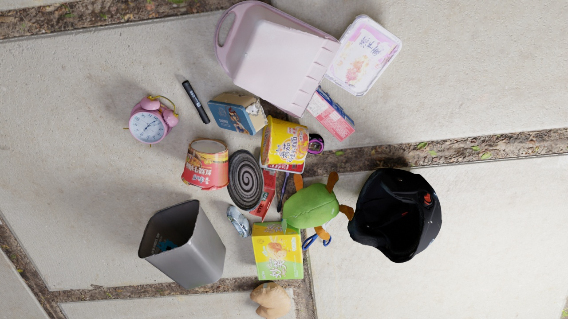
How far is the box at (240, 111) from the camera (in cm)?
105.4
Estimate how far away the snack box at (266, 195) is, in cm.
120.0
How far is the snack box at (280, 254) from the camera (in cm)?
136.2
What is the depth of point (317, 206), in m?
1.185
